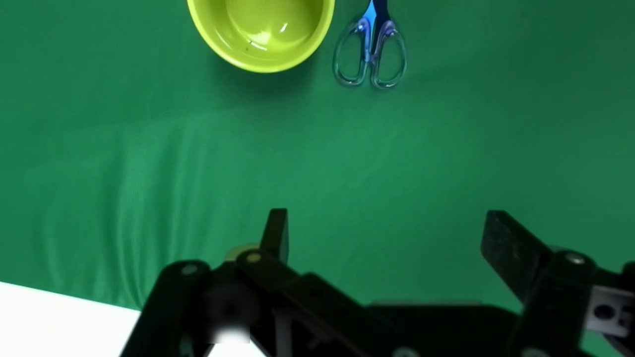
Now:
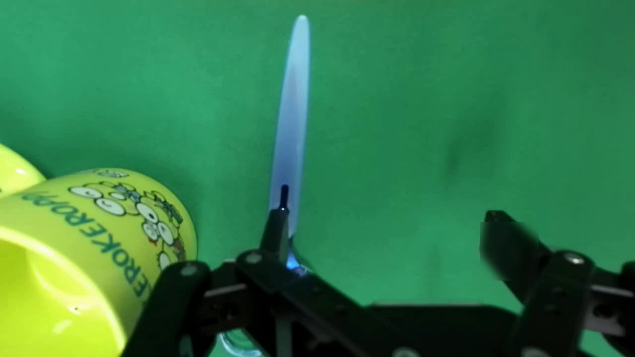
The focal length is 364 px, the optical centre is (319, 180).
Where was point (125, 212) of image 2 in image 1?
out of view
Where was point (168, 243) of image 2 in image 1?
out of view
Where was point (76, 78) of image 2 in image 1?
out of view
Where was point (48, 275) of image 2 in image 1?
[235, 16]
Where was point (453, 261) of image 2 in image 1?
[495, 25]
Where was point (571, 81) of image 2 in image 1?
out of view
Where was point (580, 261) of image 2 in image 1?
on the gripper
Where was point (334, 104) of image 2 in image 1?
out of view
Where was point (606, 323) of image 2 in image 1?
on the gripper
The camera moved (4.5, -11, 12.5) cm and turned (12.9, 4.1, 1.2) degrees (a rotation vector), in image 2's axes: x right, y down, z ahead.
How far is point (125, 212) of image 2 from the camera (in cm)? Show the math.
Match in image 1: out of view, so can't triangulate
Depth by eye ≈ 13.7 cm
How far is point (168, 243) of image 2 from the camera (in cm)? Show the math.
Match in image 1: out of view, so can't triangulate
Depth by eye ≈ 15.2 cm
